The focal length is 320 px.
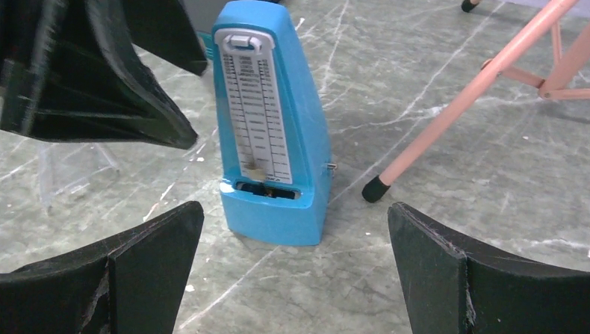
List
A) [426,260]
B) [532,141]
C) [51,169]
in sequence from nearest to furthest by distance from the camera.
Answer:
[426,260] < [532,141] < [51,169]

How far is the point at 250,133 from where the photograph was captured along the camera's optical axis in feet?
0.742

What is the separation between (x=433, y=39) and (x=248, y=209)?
0.370m

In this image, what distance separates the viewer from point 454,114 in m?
0.262

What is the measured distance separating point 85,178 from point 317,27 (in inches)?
14.65

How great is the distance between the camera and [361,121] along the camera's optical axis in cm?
38.5

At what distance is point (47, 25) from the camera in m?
0.116

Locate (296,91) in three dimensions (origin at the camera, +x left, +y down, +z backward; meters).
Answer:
(-0.001, -0.047, -0.203)

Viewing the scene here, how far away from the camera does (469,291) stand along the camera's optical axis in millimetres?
75

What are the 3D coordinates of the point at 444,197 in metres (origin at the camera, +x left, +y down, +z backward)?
(-0.152, 0.031, -0.322)

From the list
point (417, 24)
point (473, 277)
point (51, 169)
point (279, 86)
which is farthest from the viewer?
point (417, 24)

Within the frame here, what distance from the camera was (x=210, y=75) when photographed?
0.448 meters

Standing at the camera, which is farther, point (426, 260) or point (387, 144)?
point (387, 144)

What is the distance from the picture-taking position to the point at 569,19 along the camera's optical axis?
0.459 metres

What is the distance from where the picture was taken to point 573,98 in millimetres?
310

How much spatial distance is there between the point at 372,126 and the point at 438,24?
22.8 centimetres

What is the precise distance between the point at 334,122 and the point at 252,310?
223 millimetres

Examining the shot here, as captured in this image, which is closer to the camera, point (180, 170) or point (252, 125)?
point (252, 125)

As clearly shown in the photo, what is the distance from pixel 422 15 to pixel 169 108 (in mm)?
463

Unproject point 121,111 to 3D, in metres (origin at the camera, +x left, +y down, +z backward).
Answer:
(0.085, -0.027, -0.161)

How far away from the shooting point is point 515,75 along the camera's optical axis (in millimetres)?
310

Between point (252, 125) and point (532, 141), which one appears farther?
point (532, 141)

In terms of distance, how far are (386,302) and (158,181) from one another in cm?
26.5
